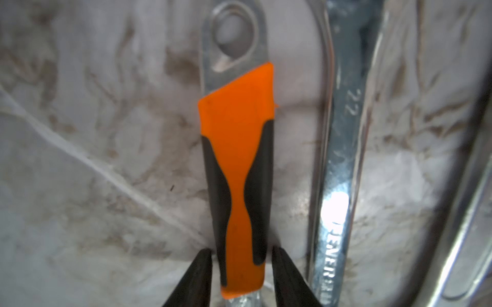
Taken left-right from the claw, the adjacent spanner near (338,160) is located 4 centimeters right.
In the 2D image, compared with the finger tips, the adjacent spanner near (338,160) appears higher.
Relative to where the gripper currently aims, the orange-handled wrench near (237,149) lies 0 centimeters left and 6 centimeters up.
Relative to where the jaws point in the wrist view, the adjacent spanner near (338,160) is 5 centimeters up.
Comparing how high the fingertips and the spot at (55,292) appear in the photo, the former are higher.
